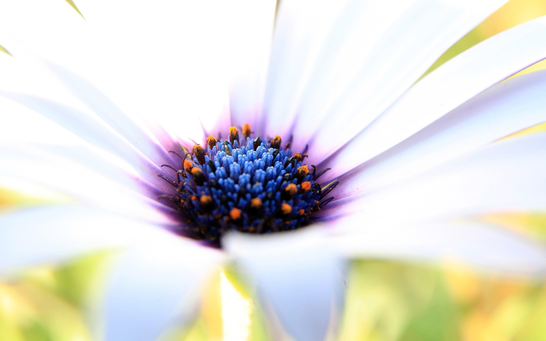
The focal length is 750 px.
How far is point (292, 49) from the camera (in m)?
0.071
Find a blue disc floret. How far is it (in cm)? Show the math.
Position in the image: (244, 188)
Opposite edges: (162, 196), (338, 182)
Size in the image = √((338 − 162)² + (196 − 182)²) = 177 px
Actual size ≈ 1.5 cm
Depth = focal length × actual size ÷ size in the image = 750 × 1.5 ÷ 177 = 6.4 cm
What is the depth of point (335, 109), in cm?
6.9
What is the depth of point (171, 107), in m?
0.069
